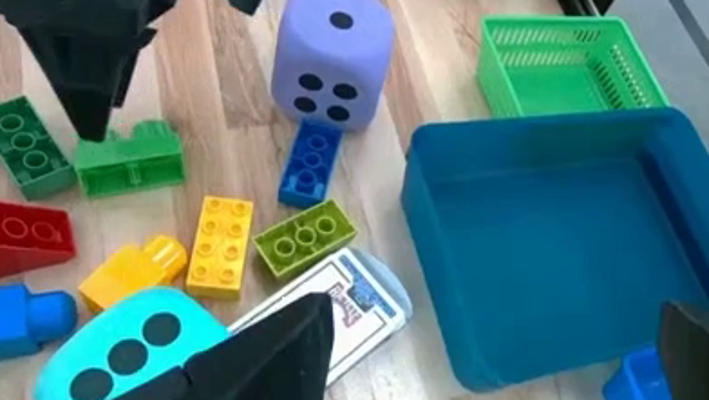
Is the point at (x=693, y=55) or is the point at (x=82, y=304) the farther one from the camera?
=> point at (x=693, y=55)
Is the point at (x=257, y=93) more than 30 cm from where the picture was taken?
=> yep
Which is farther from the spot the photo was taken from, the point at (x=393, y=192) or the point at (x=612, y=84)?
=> point at (x=612, y=84)
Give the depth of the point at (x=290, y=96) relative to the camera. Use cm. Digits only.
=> 44.7
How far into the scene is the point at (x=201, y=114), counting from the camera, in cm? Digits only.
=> 46.7
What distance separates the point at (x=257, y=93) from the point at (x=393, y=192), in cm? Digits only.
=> 13.5
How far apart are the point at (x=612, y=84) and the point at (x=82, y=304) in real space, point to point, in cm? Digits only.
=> 47.1
